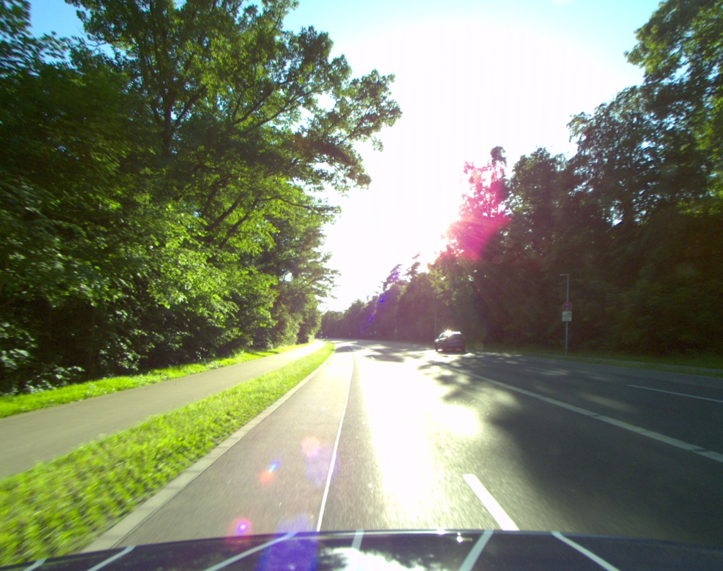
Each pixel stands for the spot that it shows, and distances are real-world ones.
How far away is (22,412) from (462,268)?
43.2 metres

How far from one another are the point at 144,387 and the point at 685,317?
78.1ft

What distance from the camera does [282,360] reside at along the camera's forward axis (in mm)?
26057

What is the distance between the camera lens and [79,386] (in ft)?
37.8

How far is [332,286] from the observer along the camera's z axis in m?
57.8

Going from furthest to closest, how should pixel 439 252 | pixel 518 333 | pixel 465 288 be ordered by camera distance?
pixel 439 252, pixel 465 288, pixel 518 333

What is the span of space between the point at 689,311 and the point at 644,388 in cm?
1238

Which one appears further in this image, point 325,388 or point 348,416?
point 325,388

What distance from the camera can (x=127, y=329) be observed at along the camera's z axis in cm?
1428

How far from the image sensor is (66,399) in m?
9.20

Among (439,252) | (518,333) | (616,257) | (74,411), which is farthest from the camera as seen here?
(439,252)

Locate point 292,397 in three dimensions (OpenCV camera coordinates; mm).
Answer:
(-1944, 3171, 10409)

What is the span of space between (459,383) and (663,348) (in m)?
15.1

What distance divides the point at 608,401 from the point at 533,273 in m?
31.1

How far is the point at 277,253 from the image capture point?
170 feet

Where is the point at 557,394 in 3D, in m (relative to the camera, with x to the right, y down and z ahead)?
(4.92, 2.75, 9.30)

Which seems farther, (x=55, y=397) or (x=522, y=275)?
(x=522, y=275)

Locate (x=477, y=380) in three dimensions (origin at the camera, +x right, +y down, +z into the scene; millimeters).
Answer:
(3903, 3218, 12558)

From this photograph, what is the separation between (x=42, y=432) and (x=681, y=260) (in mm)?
29426

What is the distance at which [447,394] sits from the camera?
9.99 m

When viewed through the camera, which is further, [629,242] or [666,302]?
[629,242]

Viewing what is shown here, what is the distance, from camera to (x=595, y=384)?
1069cm

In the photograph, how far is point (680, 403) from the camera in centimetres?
776
